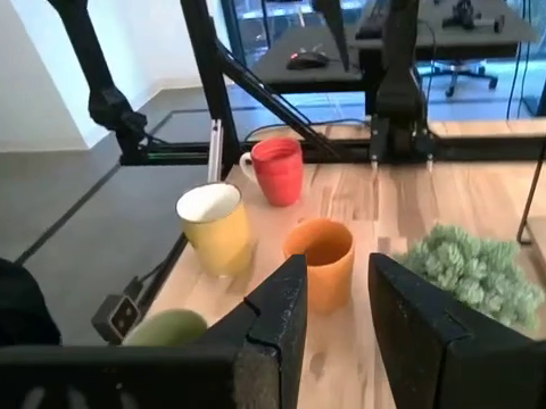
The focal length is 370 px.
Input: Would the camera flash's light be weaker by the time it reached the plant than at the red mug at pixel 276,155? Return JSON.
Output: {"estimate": "no"}
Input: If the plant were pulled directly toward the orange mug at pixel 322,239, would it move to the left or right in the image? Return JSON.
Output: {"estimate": "left"}
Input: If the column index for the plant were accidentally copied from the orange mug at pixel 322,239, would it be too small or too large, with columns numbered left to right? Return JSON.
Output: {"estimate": "too small"}
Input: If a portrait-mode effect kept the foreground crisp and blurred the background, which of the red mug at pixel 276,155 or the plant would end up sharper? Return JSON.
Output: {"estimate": "the plant"}
